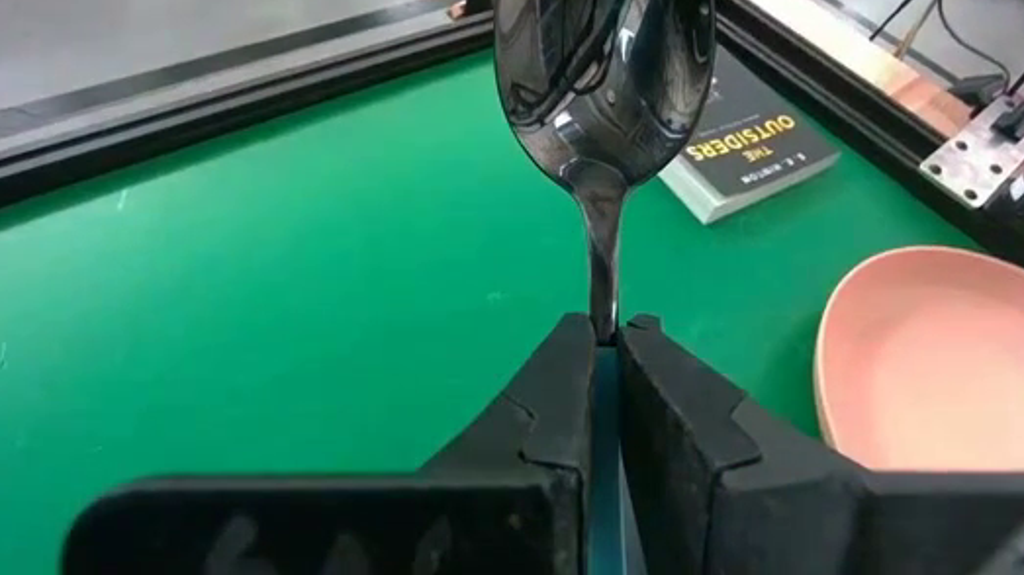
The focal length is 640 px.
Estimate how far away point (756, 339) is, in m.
0.368
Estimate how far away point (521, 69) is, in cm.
11.1
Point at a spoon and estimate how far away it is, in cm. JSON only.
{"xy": [604, 30], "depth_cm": 10.3}
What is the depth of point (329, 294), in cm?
33.4
